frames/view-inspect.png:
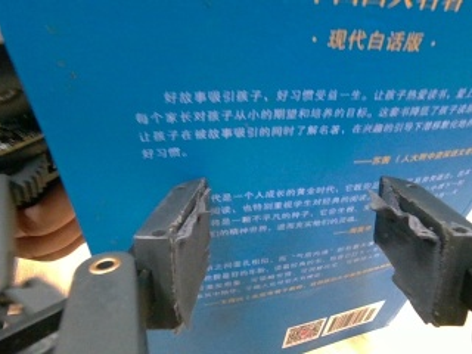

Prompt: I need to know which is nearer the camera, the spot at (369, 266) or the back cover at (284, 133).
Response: The back cover at (284, 133) sits closer.

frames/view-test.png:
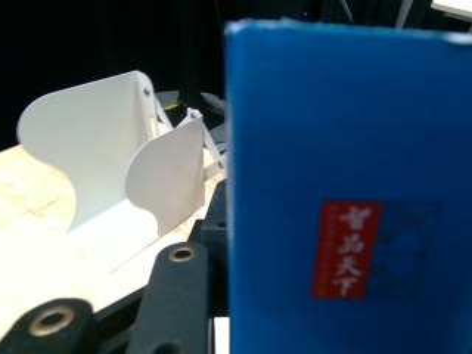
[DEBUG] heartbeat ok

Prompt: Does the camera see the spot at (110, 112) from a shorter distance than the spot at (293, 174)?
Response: No.

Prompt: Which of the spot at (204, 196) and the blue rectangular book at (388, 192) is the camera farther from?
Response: the spot at (204, 196)

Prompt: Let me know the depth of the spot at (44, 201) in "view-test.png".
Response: It's roughly 0.453 m from the lens.

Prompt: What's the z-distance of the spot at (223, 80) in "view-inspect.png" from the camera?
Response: The spot at (223, 80) in "view-inspect.png" sits about 0.088 m away.

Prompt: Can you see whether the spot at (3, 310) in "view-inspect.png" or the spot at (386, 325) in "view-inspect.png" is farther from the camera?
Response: The spot at (386, 325) in "view-inspect.png" is further away.

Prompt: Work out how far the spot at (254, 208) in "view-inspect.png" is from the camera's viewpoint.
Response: Maybe 0.119 m.

